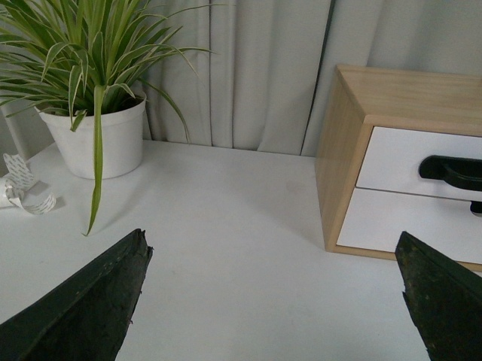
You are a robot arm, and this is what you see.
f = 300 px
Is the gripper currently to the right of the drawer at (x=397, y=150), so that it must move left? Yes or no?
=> no
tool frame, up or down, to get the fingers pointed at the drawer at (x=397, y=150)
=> down
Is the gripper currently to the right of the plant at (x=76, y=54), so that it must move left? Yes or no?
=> yes
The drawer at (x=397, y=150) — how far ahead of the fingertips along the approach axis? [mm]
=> 234 mm
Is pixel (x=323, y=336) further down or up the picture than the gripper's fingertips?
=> down
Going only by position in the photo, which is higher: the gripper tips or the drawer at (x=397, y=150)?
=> the drawer at (x=397, y=150)
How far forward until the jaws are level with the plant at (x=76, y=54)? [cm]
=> 32.5 cm
